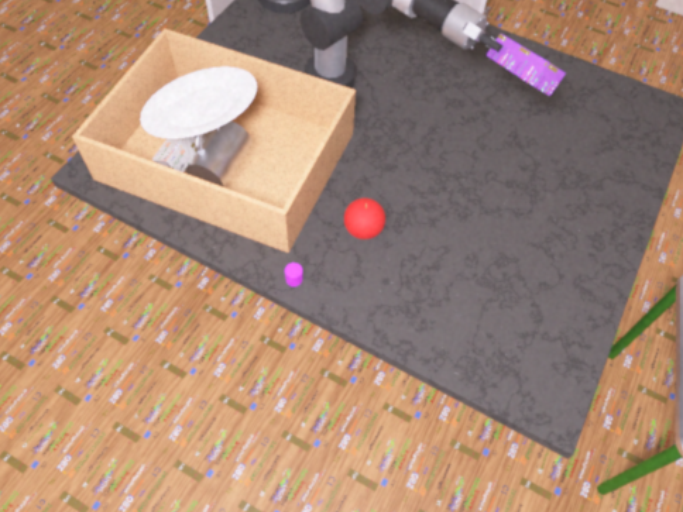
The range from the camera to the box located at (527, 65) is 0.887 meters.
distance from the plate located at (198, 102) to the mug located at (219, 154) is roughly 0.117 meters
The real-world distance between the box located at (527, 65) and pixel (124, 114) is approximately 0.734 meters.
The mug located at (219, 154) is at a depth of 1.122 meters.
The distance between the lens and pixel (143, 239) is 1.964 meters.
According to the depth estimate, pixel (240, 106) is 1.099 meters from the camera.
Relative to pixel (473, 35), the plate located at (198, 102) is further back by 0.279 meters.
